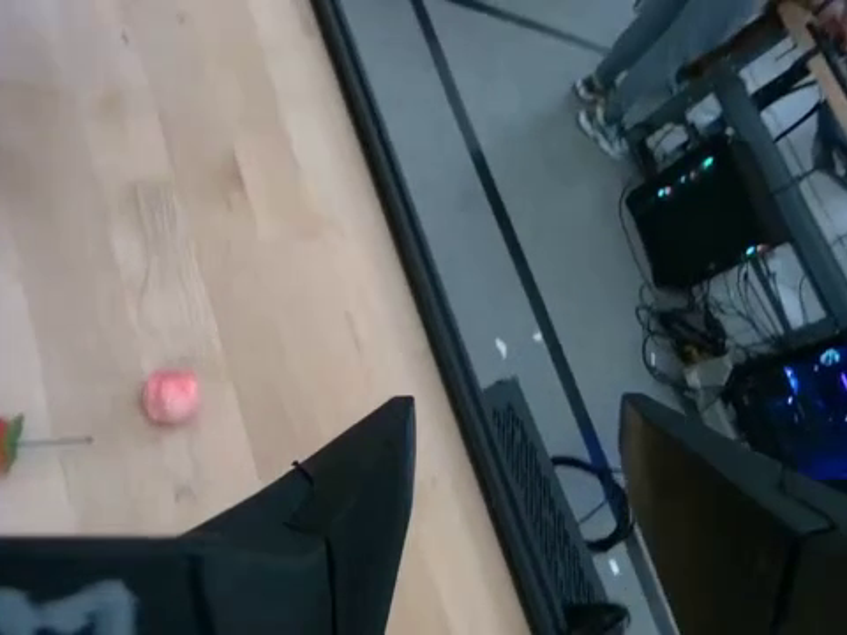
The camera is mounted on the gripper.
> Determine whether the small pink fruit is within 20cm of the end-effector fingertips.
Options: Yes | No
No
